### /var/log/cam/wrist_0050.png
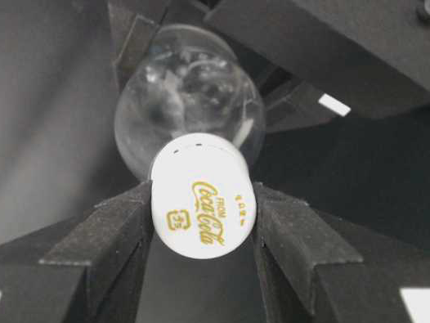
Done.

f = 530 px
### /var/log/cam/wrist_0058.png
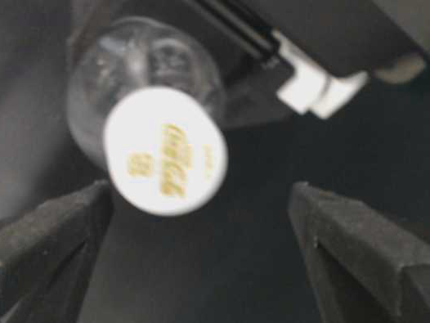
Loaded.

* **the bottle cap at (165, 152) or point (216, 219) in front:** bottle cap at (165, 152)
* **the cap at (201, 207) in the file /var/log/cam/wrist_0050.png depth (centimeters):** 14.1
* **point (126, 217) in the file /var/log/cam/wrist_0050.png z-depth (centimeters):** 11.7
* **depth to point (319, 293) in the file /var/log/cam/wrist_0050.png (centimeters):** 9.1
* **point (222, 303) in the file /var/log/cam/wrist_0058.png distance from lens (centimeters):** 37.9
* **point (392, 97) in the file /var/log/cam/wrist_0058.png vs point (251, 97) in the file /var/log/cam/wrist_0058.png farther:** point (392, 97) in the file /var/log/cam/wrist_0058.png
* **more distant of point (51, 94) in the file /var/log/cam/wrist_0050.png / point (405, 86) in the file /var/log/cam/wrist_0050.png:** point (51, 94) in the file /var/log/cam/wrist_0050.png
